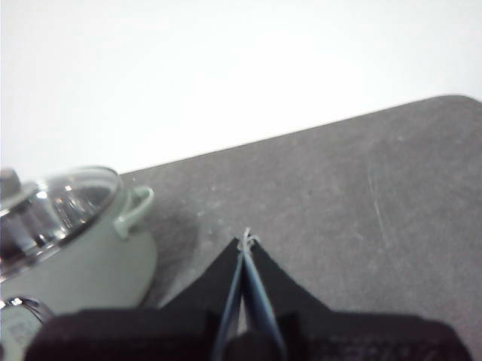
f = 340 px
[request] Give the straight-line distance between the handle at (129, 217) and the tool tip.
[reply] 26.2 centimetres
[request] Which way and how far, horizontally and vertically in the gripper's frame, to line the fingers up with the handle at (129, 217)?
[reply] Left 12.4 centimetres / down 9.7 centimetres
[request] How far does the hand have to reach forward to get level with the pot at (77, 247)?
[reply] 16.1 centimetres
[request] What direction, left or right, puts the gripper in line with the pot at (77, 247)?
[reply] Left
